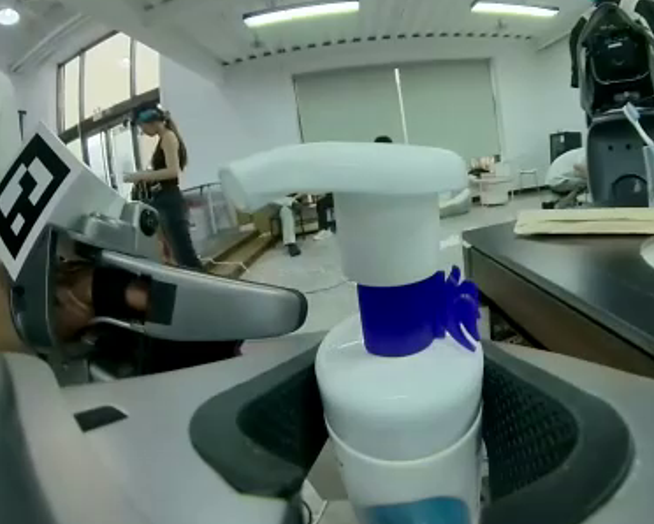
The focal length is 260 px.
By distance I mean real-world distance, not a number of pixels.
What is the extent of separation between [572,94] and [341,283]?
4.499m

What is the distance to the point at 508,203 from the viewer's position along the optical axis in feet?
10.728

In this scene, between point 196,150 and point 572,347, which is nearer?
point 572,347

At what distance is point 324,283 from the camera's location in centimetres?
239.9

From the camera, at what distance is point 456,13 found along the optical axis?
230.1cm

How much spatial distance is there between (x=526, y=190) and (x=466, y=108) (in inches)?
71.15

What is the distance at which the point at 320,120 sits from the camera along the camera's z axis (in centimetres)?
395.6

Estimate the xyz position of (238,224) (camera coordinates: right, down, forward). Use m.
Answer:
(-1.483, -0.592, 4.485)

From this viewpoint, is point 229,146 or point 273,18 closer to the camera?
point 273,18

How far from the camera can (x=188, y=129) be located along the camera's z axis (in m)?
3.456

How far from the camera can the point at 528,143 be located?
3.380 meters

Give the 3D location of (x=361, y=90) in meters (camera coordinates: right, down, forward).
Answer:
(0.424, -2.727, 3.693)

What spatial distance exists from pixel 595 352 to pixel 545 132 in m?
5.253

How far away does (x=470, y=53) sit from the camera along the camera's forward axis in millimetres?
3063

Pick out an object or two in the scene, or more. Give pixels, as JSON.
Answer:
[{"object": "spray bottle", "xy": [401, 289]}]

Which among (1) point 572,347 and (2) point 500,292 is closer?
(1) point 572,347

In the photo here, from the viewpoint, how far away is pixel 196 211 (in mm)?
3777

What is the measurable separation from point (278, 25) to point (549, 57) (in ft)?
14.555
